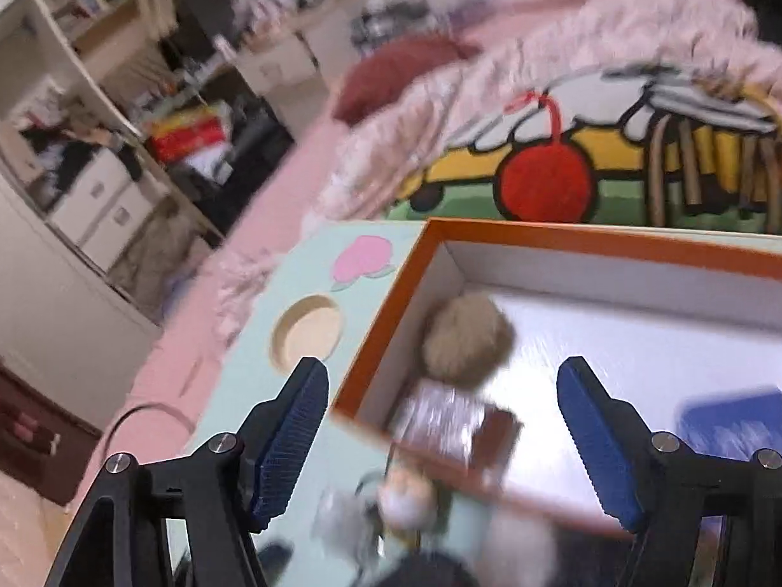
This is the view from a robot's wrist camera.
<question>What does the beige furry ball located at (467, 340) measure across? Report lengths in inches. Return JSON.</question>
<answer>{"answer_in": 2.4}</answer>
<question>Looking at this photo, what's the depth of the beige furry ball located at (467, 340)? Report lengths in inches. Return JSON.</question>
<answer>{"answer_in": 9.1}</answer>
